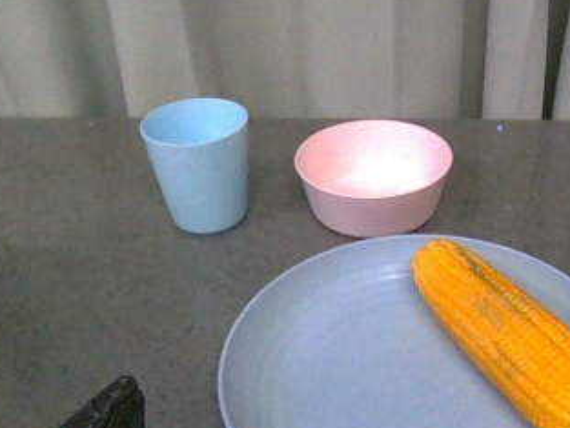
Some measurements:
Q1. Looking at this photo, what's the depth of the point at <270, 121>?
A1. 73.0 cm from the camera.

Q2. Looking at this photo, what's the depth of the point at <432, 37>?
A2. 66.9 cm from the camera.

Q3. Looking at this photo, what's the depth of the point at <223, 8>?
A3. 69.2 cm from the camera.

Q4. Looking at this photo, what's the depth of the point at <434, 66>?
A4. 68.7 cm from the camera.

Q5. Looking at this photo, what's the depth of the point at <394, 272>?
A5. 47.6 cm from the camera.

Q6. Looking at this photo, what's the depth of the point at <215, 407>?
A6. 41.2 cm from the camera.

